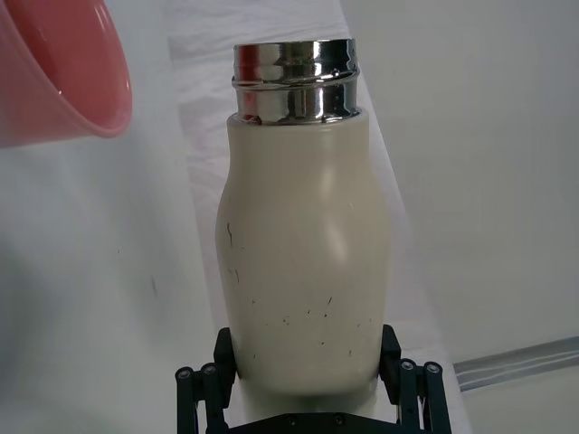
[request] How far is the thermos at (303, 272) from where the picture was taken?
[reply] 0.128 metres
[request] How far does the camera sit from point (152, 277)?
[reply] 0.314 metres
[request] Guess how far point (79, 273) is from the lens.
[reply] 0.213 metres
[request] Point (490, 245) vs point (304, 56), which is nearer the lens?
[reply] Point (304, 56)
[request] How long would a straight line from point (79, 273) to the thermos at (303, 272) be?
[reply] 0.158 metres
